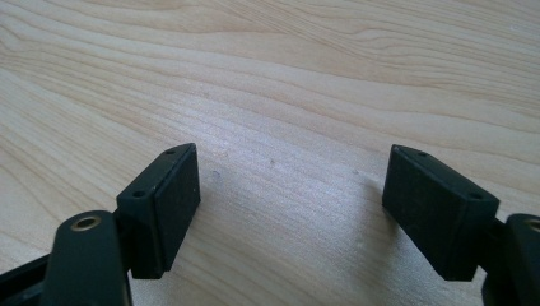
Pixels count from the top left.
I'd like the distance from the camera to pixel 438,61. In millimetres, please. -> 137 mm.
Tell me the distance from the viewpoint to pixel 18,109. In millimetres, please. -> 124 mm.
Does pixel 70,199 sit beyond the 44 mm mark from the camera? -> Yep.
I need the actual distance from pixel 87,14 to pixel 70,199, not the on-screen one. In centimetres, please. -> 11.1 cm.
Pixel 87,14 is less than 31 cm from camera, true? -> Yep.
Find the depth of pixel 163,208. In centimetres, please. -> 6.8 cm.
